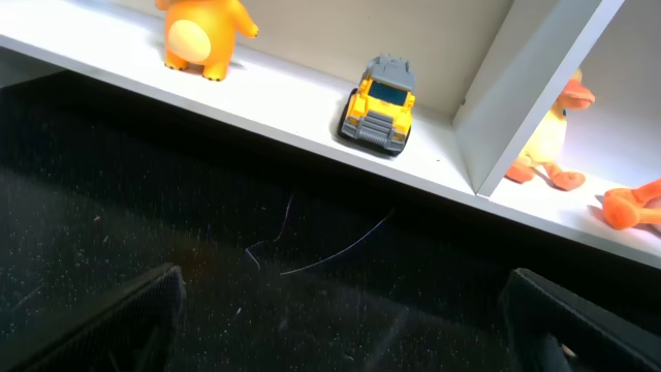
What is the distance between the yellow truck @ [375, 119] and the plush duck @ [540, 151], measured point to point?
Options: 199 millimeters | 402 millimeters
-> 199 millimeters
Range to the yellow truck?
Options: 283 millimeters | 196 millimeters
-> 283 millimeters
More than 20 millimeters wide: is that true of the yellow truck?
Options: No | Yes
-> Yes
Depth reading at the plush duck @ [540, 151]?
Options: 352 millimeters | 119 millimeters | 171 millimeters | 245 millimeters
-> 352 millimeters
